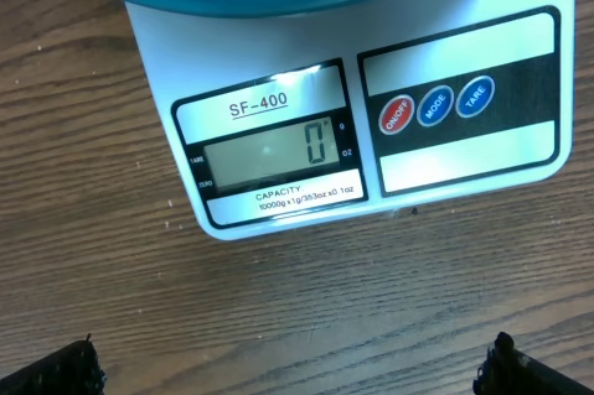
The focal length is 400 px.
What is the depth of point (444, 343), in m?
0.20
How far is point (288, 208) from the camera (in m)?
0.17
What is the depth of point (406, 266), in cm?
18.6
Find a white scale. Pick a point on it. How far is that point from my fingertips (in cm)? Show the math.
Where the fingertips would meet: at (295, 366), depth ≈ 9.5 cm
White scale: at (360, 124), depth ≈ 15.4 cm
Forward = object depth - fingertip depth = 15.4 - 9.5 = 5.9 cm
Right of the fingertips ≈ 2.4 cm
Down from the fingertips ≈ -7.2 cm
Total distance = √(forward² + right² + down²) = √(5.9² + 2.4² + (-7.2)²) = 9.6 cm
